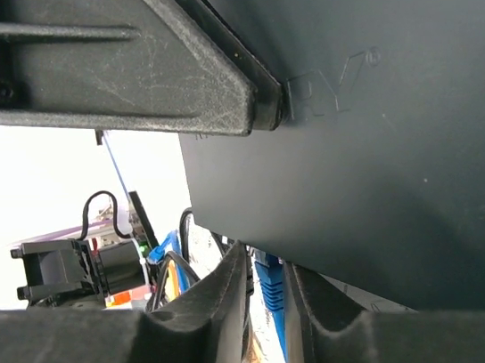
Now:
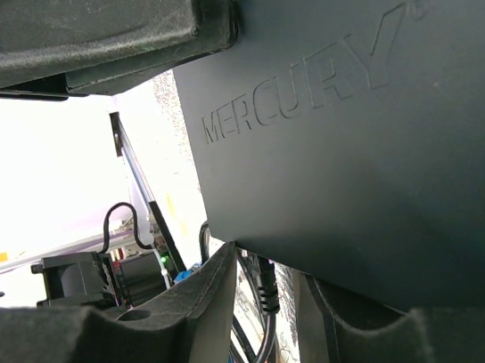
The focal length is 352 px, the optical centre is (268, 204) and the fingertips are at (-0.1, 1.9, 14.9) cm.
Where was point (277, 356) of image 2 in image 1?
[250, 336]
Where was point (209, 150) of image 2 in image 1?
[197, 146]
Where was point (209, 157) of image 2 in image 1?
[198, 151]
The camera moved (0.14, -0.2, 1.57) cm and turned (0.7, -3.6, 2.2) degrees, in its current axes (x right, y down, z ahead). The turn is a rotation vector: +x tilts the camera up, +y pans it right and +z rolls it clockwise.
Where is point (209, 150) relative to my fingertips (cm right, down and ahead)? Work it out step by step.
Same point in image 1: (197, 146)
Lens distortion: small
With the camera's turn undone = (197, 146) rotated by (-0.7, 3.6, -2.2) degrees = (218, 153)
Disparity in x = 218 - 209 = 9 px, too small to triangulate
Depth ~ 14.7 cm
Right of the camera = (x - centre x) * depth / focal length = (209 - 268) * 14.7 / 352 = -2.5 cm
Down from the camera = (y - centre y) * depth / focal length = (150 - 204) * 14.7 / 352 = -2.3 cm
From the fingertips = (right, down, depth) - fingertips = (-2.5, -2.3, 14.7) - (-0.1, 1.9, 14.9) = (-2.4, -4.2, -0.2) cm
Between the fingers? no
